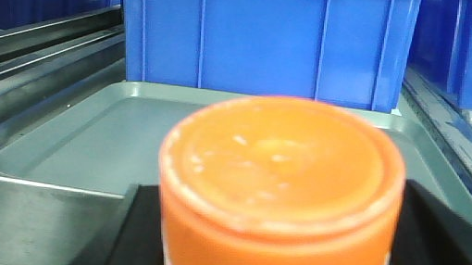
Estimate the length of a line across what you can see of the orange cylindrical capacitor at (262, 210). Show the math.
Actual span ≈ 4.2 cm
Edges: (161, 210), (400, 210)
Span in the image = 400 - 161 = 239 px
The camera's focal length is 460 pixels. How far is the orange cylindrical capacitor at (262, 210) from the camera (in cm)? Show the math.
Depth = focal length * actual span / span in the image = 460 * 4.2 / 239 = 8.1 cm
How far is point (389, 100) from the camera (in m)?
0.534
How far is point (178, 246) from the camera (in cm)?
7.7
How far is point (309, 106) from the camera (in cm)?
10.2
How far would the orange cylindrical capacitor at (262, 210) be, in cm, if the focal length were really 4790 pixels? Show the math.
Depth = focal length * actual span / span in the image = 4790 * 4.2 / 239 = 84.2 cm
